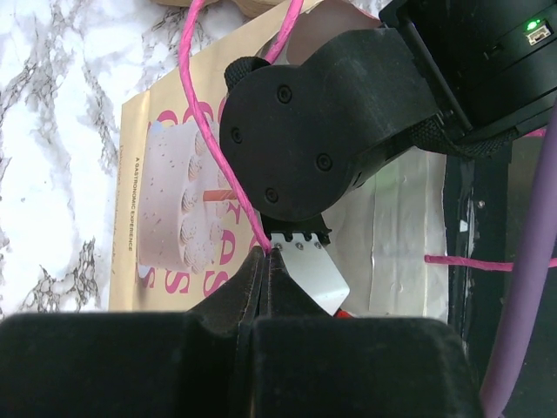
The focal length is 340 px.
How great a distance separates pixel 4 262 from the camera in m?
0.349

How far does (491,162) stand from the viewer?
0.495 m

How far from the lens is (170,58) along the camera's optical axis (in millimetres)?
408

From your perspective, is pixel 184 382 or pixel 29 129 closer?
pixel 184 382

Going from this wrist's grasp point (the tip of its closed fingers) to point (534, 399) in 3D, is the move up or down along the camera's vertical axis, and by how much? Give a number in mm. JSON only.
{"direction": "down", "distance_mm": 241}

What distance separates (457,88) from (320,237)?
13.5 centimetres

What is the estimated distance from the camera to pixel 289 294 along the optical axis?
0.092 meters

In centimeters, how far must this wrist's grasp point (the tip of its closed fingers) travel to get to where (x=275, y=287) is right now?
5.2

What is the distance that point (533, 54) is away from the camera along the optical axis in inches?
5.08

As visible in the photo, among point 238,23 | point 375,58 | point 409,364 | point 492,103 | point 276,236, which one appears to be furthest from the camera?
point 238,23

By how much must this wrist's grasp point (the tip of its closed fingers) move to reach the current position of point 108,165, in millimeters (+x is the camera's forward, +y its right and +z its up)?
(232, -188, 72)

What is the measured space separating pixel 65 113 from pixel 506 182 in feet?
1.936

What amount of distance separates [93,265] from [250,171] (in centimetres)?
30.6

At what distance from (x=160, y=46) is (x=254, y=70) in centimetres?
34.1

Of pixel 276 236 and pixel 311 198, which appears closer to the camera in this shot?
pixel 311 198

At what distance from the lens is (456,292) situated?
0.460m

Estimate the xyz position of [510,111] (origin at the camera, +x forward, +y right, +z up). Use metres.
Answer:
(0.139, 0.095, 0.042)

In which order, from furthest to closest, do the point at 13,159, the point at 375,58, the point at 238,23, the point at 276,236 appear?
the point at 238,23 > the point at 13,159 > the point at 276,236 > the point at 375,58

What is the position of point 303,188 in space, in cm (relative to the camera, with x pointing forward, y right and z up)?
(12.8, 0.8, 0.9)

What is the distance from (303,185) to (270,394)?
0.333 feet

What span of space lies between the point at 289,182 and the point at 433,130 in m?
0.071

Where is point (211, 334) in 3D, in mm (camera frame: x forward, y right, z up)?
(41, -8, -15)

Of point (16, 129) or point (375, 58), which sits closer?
point (375, 58)

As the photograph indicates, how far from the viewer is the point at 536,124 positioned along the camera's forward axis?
13.8 centimetres

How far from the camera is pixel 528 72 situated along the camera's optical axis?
5.16 inches

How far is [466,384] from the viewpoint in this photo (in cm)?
3.0

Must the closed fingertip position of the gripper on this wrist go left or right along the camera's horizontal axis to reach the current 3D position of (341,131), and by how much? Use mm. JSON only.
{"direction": "right", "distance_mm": 26}
